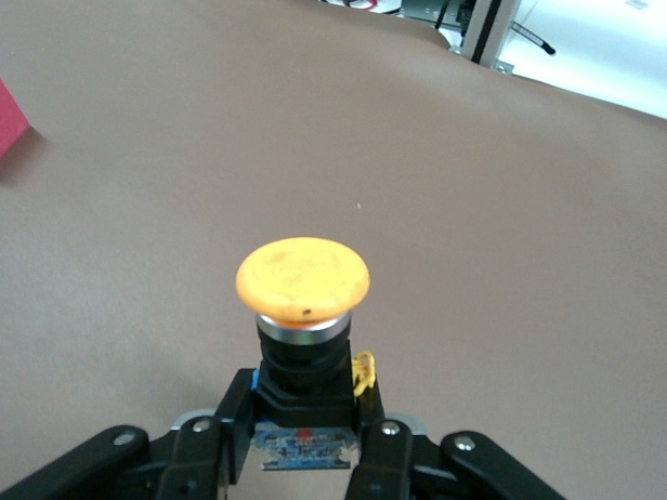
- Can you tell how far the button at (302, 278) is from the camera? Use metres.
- It's about 0.120 metres away.
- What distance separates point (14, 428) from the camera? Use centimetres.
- Roughly 24.1 centimetres.
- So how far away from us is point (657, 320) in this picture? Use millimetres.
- Somewhere near 308 millimetres.
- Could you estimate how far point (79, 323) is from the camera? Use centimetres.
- It's roughly 28.1 centimetres from the lens.
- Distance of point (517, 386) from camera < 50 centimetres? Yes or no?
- Yes
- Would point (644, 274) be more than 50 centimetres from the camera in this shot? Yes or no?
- No
